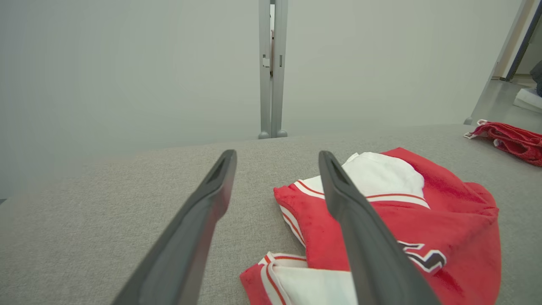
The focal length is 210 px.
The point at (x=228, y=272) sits 7.5in from the camera.
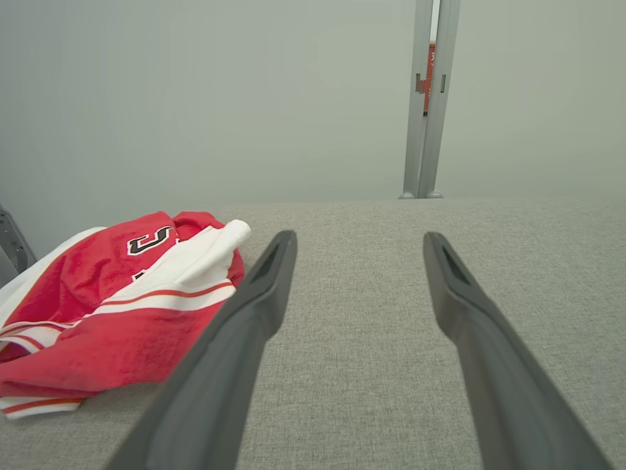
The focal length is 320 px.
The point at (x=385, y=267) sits 11.6in from the camera.
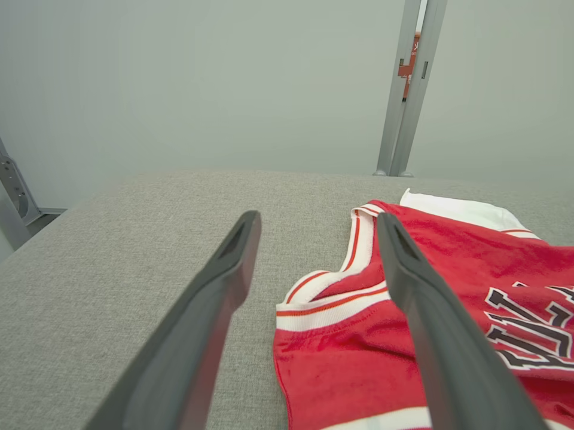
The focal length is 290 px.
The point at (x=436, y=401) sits 2.3in from the camera.
